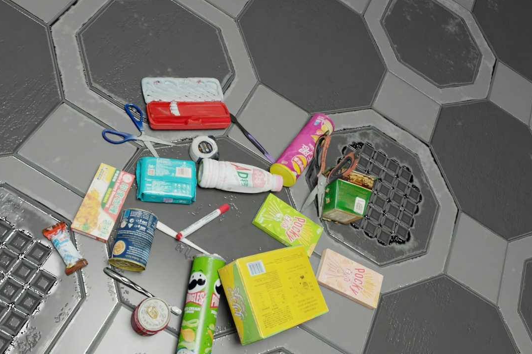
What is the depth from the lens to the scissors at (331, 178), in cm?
106.9
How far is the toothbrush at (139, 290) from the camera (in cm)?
91.8
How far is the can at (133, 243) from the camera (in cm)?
92.2
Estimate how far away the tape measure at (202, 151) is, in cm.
107.5
